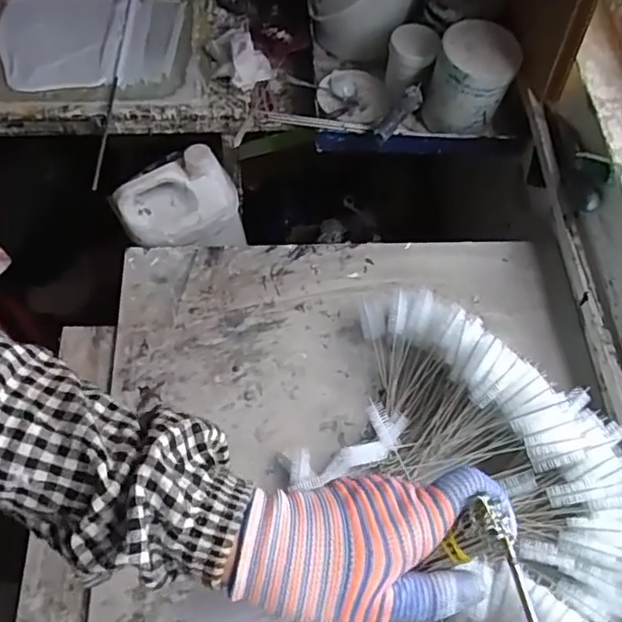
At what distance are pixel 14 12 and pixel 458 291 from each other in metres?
0.807

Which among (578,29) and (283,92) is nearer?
(578,29)

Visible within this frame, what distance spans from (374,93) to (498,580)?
0.682m

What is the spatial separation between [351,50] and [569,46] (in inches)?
13.15

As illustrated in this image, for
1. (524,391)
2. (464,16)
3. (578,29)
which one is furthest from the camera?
(464,16)

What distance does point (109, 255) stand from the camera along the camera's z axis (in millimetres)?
1157

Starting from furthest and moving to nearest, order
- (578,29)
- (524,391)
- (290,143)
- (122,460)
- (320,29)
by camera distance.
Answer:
(290,143)
(320,29)
(578,29)
(524,391)
(122,460)

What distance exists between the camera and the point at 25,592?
609mm

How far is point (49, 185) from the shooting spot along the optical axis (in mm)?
1042

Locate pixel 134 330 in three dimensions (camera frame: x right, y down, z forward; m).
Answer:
(-0.216, 0.024, 0.726)

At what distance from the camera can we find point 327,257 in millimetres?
783

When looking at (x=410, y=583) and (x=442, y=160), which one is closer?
(x=410, y=583)

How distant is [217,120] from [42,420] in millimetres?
692

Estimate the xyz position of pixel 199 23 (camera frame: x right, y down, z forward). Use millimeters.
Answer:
(-183, -470, 967)

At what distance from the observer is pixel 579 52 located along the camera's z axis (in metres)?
0.723

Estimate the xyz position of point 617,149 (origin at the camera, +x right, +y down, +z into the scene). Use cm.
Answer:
(35.2, -18.5, 67.8)

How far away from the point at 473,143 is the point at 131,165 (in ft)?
1.866

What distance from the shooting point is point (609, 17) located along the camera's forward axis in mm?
737

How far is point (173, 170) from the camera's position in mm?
917

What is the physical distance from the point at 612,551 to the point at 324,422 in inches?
12.38

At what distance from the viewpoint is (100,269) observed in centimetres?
116.5

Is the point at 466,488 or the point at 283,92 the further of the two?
the point at 283,92

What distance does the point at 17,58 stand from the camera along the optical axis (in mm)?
919
